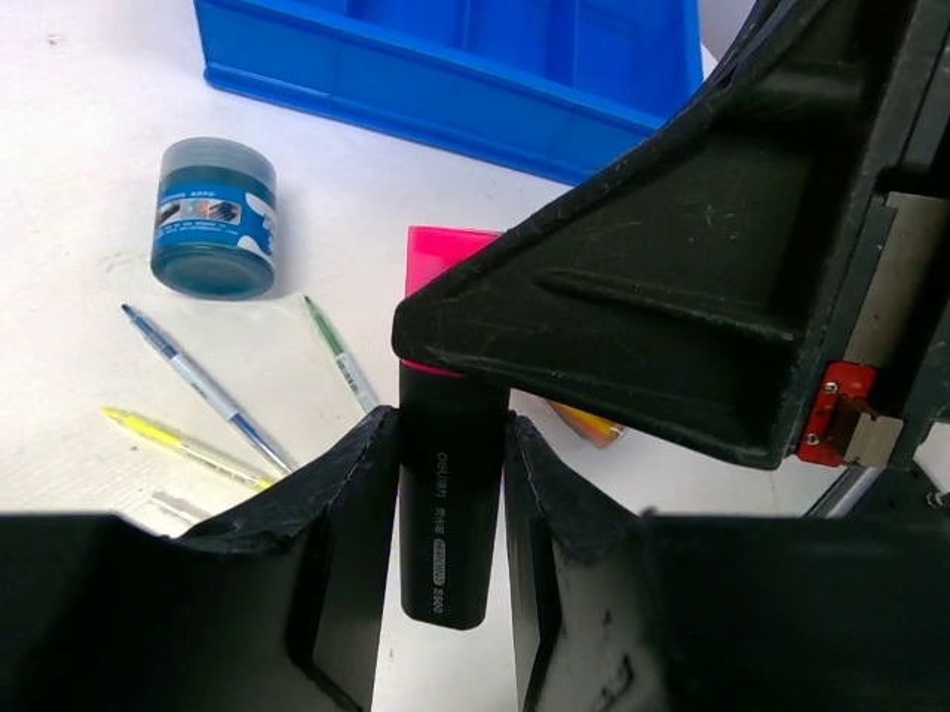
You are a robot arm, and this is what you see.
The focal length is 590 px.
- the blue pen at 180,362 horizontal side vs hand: Left.
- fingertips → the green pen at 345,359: 9 inches.
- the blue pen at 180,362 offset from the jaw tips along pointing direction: 5 inches.
